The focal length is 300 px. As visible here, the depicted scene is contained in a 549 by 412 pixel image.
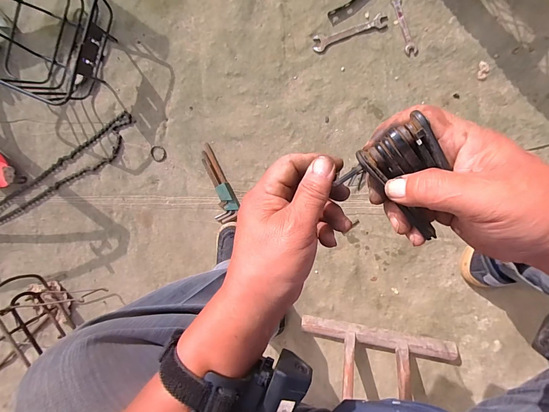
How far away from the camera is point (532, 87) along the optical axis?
593mm

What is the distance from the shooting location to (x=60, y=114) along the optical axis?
0.691 m

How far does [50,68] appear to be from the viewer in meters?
0.680

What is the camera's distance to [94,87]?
0.681 m

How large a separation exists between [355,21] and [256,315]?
628 mm

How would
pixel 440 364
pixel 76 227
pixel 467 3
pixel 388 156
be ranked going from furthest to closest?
pixel 76 227 > pixel 440 364 > pixel 467 3 > pixel 388 156

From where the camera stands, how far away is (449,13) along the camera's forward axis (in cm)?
59.6

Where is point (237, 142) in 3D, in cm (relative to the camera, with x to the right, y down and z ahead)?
(-8.3, -14.0, 67.4)

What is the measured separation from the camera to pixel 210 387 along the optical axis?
21.3cm

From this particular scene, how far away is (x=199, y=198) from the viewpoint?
2.260 feet

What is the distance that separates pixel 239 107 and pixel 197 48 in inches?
6.08

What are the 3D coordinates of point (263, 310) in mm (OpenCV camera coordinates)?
(-8, 75, 218)

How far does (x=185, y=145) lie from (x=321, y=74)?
0.330m

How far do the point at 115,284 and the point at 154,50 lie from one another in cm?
55.6

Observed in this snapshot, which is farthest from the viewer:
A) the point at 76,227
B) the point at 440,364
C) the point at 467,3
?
the point at 76,227

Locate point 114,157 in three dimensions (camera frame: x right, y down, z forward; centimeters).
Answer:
(-36.8, -11.1, 69.9)

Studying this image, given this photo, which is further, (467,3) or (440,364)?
(440,364)

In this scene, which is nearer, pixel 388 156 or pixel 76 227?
pixel 388 156

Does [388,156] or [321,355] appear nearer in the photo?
[388,156]

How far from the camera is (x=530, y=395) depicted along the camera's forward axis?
0.976 feet

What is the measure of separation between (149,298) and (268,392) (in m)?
0.260

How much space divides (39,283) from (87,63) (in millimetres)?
534

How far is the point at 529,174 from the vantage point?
171 millimetres
